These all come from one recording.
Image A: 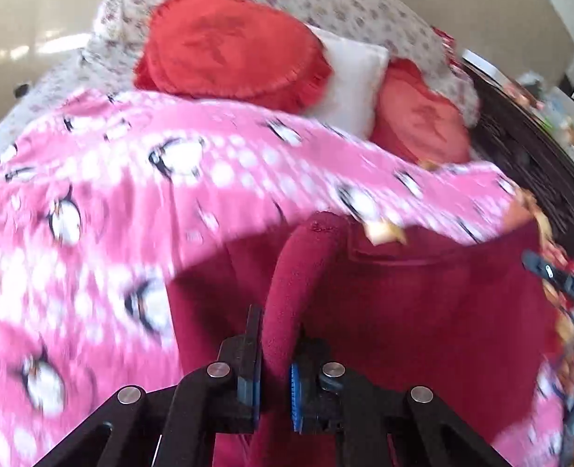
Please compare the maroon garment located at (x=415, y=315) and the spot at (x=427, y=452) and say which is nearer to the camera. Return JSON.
{"estimate": "spot at (x=427, y=452)"}
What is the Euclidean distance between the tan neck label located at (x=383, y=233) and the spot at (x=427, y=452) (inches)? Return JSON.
{"estimate_in": 9.2}
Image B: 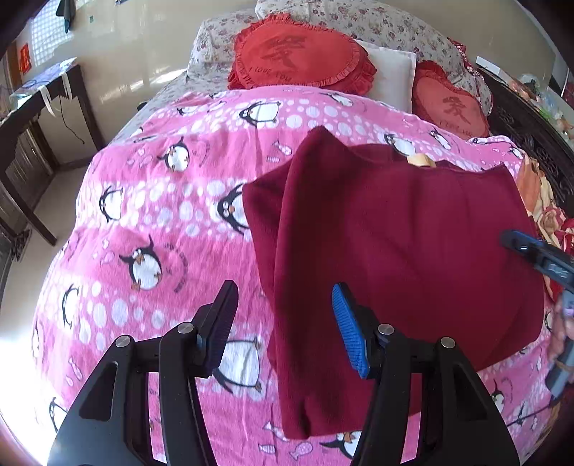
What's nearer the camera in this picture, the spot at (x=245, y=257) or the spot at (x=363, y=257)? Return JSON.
{"estimate": "spot at (x=363, y=257)"}
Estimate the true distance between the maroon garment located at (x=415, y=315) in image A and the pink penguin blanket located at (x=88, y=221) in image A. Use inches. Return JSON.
{"estimate_in": 9.8}
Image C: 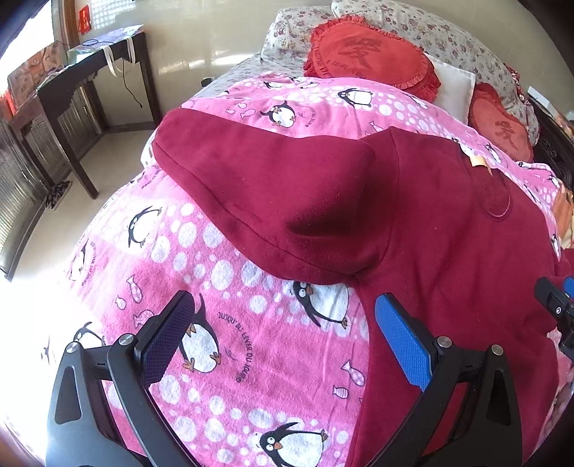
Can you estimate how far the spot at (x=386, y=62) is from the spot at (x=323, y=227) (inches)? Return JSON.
{"estimate_in": 24.1}
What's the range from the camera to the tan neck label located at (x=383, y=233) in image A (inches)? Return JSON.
{"estimate_in": 10.4}
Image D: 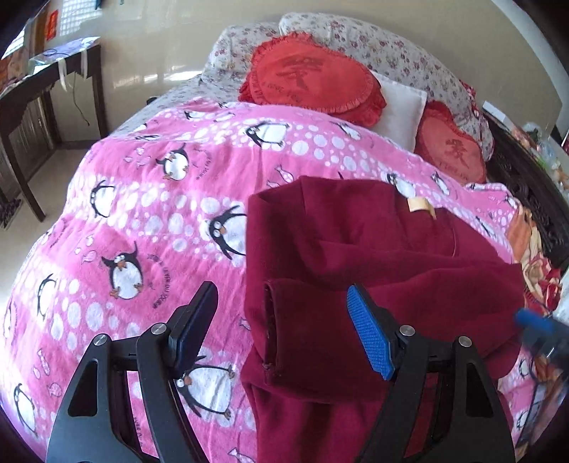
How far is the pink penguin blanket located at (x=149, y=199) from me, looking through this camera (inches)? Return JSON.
{"estimate_in": 7.8}
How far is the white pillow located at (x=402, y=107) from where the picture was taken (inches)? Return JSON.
{"estimate_in": 21.5}
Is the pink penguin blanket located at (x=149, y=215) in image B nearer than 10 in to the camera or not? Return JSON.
{"estimate": true}
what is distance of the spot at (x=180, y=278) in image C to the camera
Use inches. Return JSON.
{"estimate_in": 6.6}
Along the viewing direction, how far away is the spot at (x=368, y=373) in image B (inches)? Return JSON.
{"estimate_in": 2.5}
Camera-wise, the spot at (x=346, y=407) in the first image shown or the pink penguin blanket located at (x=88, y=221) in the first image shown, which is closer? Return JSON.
{"estimate": "spot at (x=346, y=407) in the first image shown"}
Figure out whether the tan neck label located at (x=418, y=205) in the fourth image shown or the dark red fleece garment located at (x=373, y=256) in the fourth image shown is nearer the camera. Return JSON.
{"estimate": "dark red fleece garment"}
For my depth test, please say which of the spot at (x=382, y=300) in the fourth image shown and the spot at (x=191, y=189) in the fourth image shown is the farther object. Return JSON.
{"estimate": "spot at (x=191, y=189) in the fourth image shown"}
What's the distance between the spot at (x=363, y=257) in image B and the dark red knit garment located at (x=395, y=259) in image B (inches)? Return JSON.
{"estimate_in": 1.3}
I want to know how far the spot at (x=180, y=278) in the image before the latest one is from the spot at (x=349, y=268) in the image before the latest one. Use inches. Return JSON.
{"estimate_in": 5.4}
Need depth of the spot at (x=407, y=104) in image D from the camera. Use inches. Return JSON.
{"estimate_in": 21.7}
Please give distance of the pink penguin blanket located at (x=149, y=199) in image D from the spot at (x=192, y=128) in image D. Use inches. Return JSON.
{"estimate_in": 7.1}
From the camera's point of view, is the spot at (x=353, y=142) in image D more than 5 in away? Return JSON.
{"estimate": true}
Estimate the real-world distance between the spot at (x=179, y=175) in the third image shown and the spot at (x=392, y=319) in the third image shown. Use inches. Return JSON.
{"estimate_in": 9.5}
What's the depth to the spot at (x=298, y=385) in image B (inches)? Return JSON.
{"estimate_in": 4.6}
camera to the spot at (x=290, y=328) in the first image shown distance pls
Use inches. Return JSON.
{"estimate_in": 3.3}
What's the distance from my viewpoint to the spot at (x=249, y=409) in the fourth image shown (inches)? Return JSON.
{"estimate_in": 5.1}
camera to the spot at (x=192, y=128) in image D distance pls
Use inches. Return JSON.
{"estimate_in": 12.3}
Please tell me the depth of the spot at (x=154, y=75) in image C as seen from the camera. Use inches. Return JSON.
{"estimate_in": 41.1}
